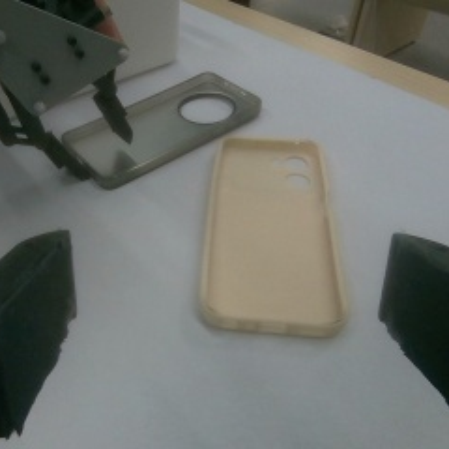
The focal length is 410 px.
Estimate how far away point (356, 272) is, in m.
0.245
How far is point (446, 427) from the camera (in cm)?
18.3
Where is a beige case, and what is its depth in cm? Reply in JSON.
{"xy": [272, 232], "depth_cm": 26.8}
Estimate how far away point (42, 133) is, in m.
0.277
